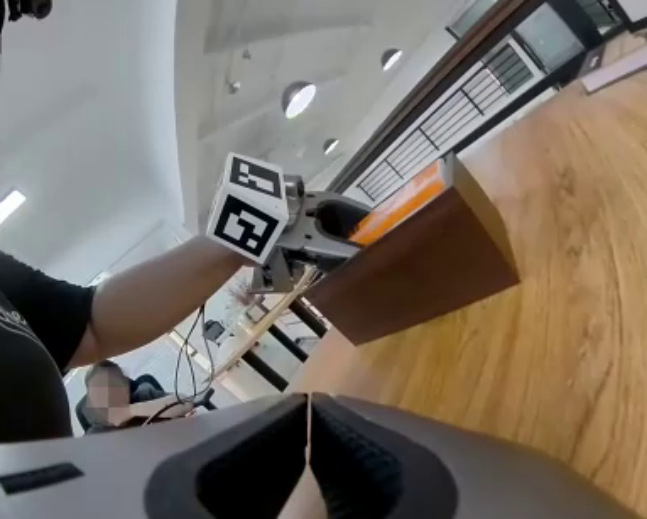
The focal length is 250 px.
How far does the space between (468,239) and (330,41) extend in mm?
5549

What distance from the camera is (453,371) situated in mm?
169

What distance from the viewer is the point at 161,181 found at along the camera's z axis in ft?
9.026

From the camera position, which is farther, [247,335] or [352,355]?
[247,335]

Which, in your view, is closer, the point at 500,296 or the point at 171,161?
the point at 500,296

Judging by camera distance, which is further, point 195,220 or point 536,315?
point 195,220

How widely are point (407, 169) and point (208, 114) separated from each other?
5158 millimetres

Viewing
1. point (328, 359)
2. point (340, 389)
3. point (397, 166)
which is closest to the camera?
point (340, 389)

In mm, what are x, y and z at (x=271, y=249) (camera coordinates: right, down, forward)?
(-52, -10, 249)

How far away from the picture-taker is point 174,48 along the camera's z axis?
105.9 cm

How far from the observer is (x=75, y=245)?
7.685 feet

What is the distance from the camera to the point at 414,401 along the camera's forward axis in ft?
0.568

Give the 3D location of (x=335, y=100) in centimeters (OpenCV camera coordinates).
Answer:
(31.9, -376.4, 552.1)

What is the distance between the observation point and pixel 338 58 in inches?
177.08

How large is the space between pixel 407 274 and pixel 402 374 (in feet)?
0.290

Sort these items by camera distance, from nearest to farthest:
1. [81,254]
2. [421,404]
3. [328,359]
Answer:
1. [421,404]
2. [328,359]
3. [81,254]

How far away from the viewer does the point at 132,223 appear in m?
2.745

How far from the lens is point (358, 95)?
5848mm

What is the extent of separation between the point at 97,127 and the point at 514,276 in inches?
150.32

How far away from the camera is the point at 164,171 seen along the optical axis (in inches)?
94.87

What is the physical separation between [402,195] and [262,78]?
4.608 m

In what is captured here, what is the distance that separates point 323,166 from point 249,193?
7.662 m

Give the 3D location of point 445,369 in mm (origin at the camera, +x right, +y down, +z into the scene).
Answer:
(94, 83, 177)
